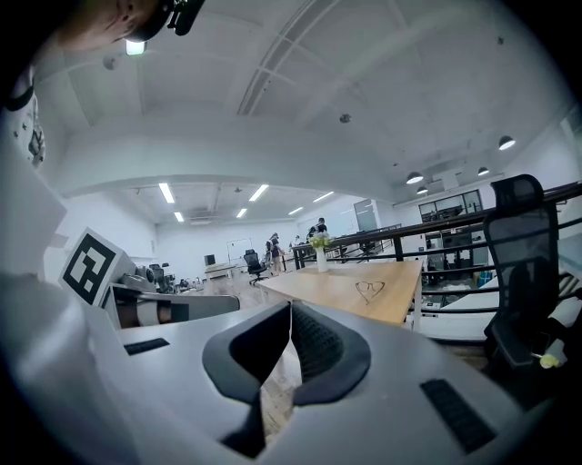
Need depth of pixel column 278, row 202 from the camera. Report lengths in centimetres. Depth: 564.6 centimetres.
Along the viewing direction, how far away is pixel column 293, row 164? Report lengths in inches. That's 95.5 inches.
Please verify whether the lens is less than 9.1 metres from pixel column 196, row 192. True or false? True.
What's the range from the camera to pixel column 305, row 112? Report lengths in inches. Depth: 84.4 inches.
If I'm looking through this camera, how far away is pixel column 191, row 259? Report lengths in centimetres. Looks like 486.0 centimetres.
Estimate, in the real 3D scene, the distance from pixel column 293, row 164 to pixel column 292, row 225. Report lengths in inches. Looks like 140.3 inches.
